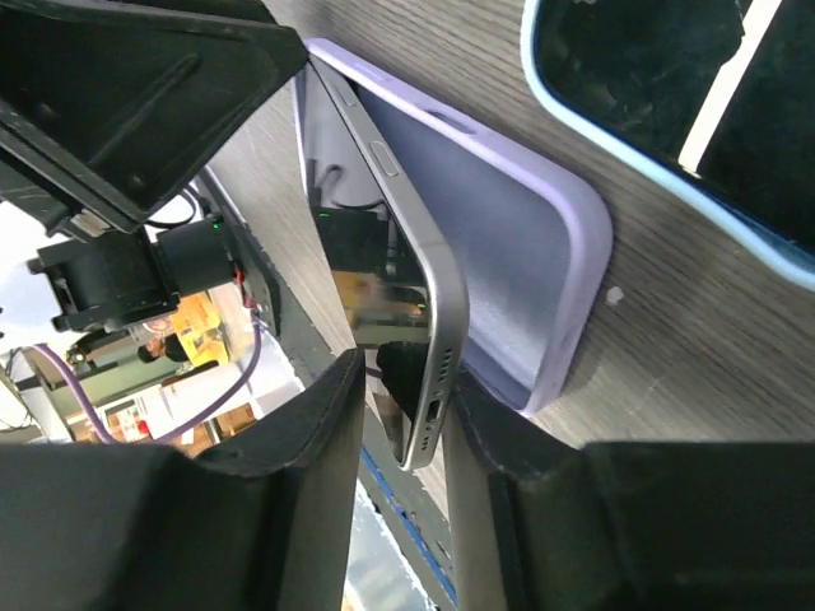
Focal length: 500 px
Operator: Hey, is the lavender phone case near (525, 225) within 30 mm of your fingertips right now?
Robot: no
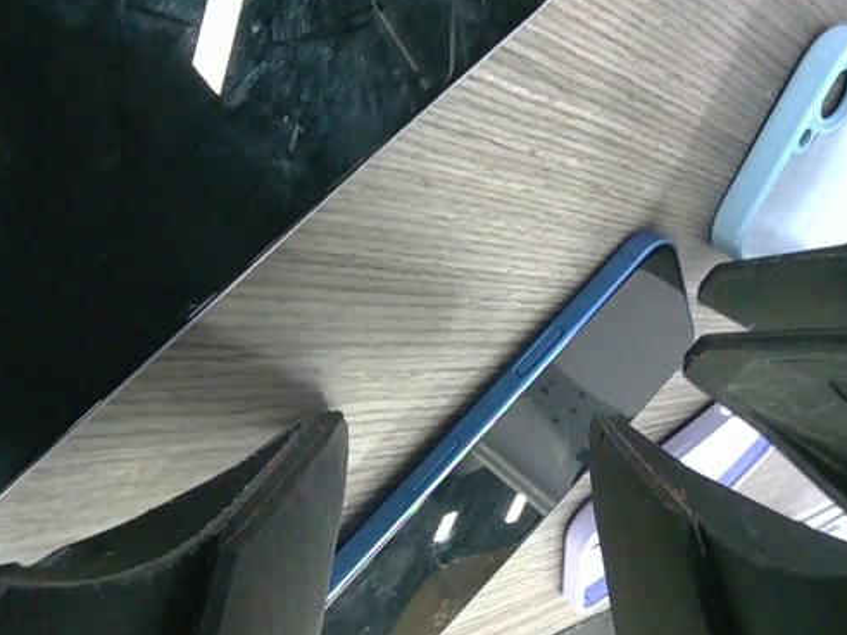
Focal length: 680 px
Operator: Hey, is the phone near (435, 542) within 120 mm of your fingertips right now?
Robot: yes
